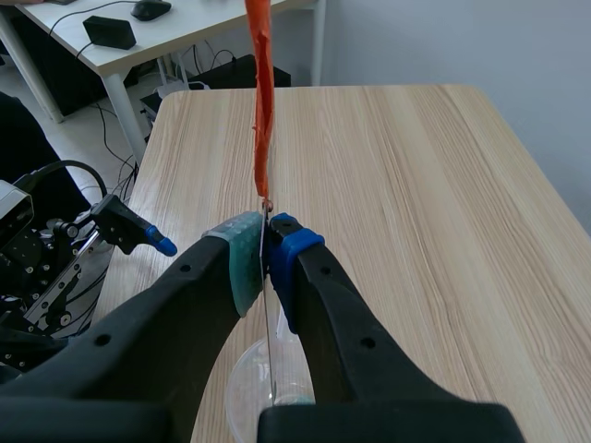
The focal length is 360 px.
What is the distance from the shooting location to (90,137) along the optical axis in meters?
1.69

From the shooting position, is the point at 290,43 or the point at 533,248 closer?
the point at 533,248

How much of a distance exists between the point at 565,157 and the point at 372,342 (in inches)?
39.35

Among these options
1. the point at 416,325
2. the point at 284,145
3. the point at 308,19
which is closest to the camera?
the point at 416,325

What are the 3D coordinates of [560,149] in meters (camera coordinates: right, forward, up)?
(0.611, 0.841, 0.165)

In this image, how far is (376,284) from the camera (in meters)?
0.41

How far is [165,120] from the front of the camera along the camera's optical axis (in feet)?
2.03

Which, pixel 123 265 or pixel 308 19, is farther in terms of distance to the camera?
pixel 308 19

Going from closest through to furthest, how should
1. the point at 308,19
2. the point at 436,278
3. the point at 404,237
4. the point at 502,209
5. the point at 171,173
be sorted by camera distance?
the point at 436,278
the point at 404,237
the point at 502,209
the point at 171,173
the point at 308,19

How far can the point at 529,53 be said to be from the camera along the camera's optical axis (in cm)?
80.4

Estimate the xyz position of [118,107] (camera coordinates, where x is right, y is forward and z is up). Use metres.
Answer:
(-0.408, 0.801, 0.252)

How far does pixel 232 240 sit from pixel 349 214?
389 mm

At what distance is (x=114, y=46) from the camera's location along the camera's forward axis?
2.594ft

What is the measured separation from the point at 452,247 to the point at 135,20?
92.8cm

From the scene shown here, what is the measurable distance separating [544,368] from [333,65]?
4.265ft

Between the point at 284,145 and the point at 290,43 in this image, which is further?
the point at 290,43

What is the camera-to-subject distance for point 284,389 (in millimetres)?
338

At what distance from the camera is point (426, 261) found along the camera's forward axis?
43.5cm

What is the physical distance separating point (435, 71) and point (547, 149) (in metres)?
0.37

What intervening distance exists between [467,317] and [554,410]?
106mm

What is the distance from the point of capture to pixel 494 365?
0.35m

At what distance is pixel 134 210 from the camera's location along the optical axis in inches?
19.04

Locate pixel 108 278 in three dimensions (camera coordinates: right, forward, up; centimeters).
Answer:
(-22.3, 41.5, -6.8)
